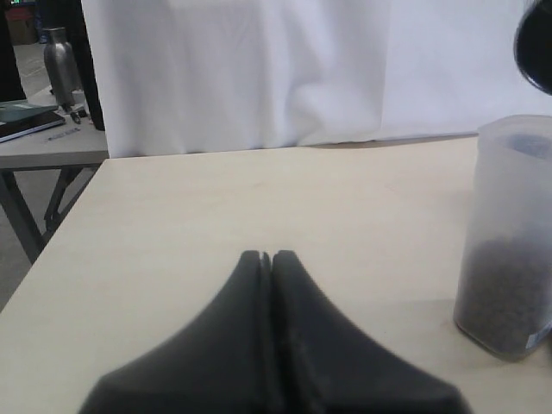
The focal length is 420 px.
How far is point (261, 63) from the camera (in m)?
0.603
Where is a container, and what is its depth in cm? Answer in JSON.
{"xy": [508, 233], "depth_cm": 25.8}
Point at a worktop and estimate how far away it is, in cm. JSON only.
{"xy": [285, 199], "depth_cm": 53.6}
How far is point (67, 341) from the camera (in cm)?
34.9
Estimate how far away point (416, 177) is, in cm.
57.5
